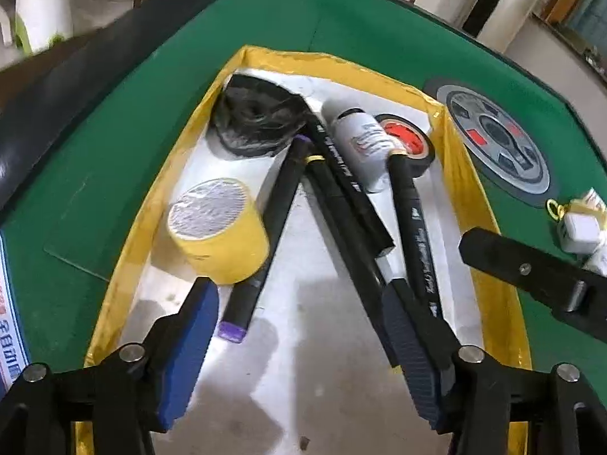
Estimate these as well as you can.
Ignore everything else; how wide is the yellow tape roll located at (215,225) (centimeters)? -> 3.5
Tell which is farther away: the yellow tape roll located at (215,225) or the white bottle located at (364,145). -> white bottle
